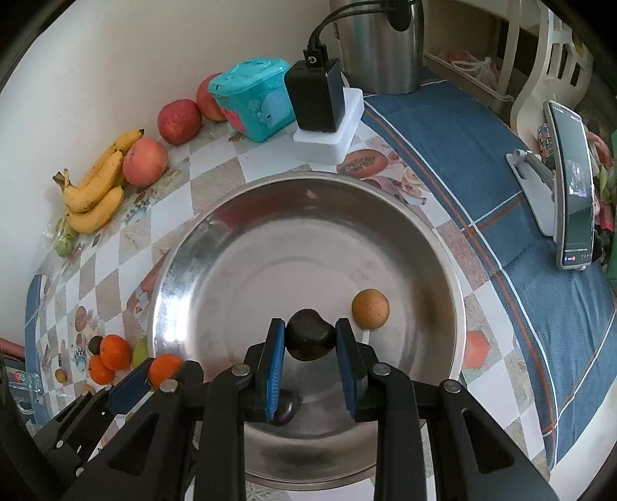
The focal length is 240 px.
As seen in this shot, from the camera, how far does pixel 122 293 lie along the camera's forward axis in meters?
0.221

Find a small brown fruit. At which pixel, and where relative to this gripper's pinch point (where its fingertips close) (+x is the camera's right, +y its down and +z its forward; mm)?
[370,308], offset (40, -8, 18)

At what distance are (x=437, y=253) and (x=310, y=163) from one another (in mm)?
157

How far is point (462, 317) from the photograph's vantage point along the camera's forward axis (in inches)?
4.71

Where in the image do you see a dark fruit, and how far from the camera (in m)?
(311, 339), 0.111 m

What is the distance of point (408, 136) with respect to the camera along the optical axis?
0.217 m

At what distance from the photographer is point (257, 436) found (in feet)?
0.469

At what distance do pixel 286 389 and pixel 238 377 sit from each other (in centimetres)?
9.2

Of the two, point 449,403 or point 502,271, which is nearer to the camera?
point 449,403

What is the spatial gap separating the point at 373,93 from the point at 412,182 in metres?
0.177

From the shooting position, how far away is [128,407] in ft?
0.331

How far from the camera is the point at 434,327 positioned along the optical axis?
0.138 meters

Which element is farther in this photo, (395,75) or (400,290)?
(395,75)

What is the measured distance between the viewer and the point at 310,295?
0.180 m

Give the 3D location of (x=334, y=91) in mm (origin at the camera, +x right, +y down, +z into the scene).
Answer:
(23, -146, 160)

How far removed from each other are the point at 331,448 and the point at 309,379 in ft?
0.184

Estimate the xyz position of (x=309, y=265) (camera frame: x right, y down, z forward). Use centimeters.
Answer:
(0.2, 0.0, 18.8)

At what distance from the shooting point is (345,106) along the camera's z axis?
8.21 inches

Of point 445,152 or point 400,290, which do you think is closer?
point 400,290
